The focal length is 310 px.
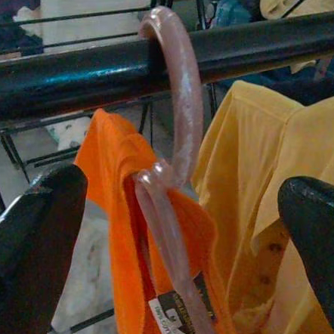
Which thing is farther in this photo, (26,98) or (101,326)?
(101,326)

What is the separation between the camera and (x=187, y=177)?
9.3 centimetres

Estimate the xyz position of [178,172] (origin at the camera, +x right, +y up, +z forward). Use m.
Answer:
(0.003, -0.001, 0.092)

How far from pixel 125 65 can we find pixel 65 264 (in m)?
0.060

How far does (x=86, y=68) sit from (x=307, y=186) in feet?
0.238

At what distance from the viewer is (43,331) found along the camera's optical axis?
7.3 cm

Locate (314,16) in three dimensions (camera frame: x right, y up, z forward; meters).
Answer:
(0.063, 0.064, 0.131)

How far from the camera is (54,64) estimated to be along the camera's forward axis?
0.090m

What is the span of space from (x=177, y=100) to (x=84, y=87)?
2.8cm

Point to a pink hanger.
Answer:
(180, 100)

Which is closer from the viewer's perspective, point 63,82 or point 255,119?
point 63,82

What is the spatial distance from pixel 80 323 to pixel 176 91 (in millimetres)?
874

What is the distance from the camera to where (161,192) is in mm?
111

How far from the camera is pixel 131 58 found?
0.093 meters

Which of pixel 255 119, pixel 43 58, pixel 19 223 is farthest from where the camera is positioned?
pixel 255 119

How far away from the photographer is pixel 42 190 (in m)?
0.077

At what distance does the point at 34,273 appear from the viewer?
6.5cm

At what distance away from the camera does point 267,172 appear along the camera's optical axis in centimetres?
29.0
